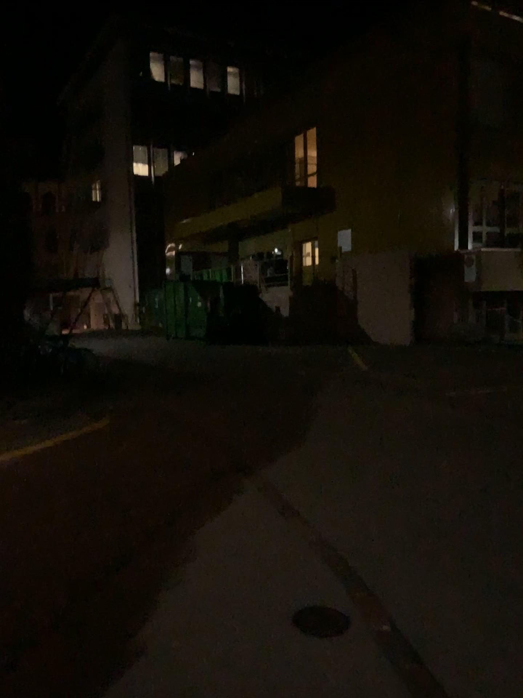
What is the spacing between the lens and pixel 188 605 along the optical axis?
9.27 feet

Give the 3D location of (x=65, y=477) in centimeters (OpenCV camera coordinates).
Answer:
(-165, 115, 491)

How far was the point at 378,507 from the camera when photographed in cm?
417

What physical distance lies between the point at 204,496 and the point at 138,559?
1112mm

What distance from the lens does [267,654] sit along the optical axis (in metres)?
2.46

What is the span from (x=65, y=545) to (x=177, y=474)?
153cm

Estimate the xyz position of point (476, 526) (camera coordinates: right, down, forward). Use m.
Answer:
(1.42, 1.21, 3.82)

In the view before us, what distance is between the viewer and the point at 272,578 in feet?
10.2

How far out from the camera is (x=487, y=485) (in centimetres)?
459

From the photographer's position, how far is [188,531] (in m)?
3.73

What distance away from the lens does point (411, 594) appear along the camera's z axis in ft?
9.65

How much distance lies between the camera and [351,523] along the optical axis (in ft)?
12.7

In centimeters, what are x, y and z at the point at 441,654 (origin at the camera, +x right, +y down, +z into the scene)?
(76, 132, 245)

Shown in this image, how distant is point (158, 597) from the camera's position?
2902 millimetres
